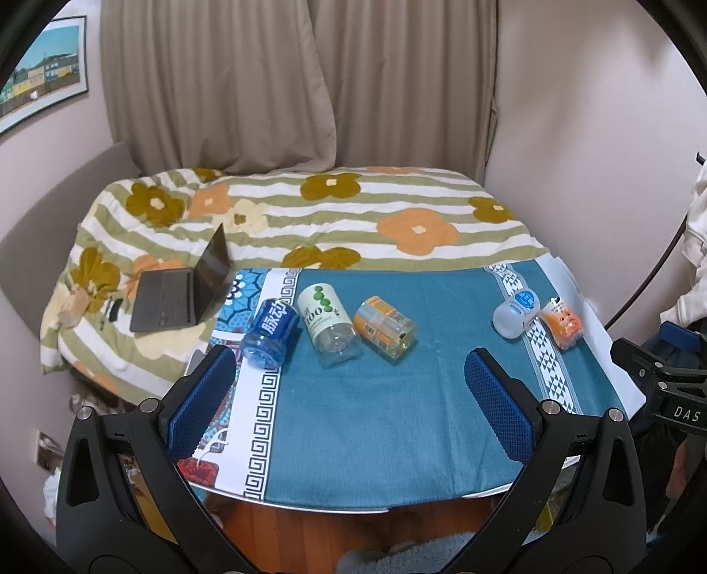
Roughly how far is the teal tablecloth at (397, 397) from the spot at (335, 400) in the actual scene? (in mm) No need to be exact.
82mm

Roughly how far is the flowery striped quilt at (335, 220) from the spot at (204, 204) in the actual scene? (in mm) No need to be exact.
669mm

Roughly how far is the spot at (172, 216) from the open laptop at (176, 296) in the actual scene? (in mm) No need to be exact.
518mm

